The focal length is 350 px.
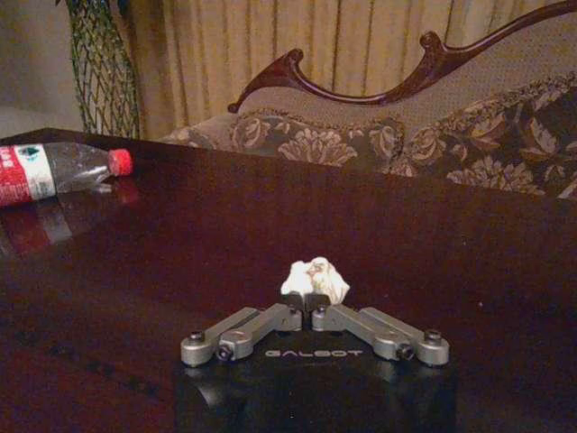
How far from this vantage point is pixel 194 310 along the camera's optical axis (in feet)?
0.81

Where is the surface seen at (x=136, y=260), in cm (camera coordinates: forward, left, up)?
(29.6, 12.5, -3.5)

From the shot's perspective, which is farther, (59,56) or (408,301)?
(59,56)

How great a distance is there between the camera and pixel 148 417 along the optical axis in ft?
0.59

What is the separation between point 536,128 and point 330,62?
122.3cm

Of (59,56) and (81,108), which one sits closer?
(81,108)

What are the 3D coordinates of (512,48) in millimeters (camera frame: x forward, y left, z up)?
(1272, -830, 622)

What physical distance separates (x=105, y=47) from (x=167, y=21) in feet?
2.17

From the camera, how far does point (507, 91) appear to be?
1207mm

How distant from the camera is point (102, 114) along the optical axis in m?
2.00

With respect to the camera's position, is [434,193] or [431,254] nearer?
[431,254]

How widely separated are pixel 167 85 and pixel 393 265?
2.52m

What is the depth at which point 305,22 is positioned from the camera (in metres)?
1.98

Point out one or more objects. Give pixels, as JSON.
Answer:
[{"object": "white crumpled scrap", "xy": [315, 279]}]

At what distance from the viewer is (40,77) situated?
2315mm

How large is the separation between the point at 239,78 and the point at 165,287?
224.3 cm

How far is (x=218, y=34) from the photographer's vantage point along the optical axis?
219.1 centimetres

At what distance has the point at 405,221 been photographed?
355 mm
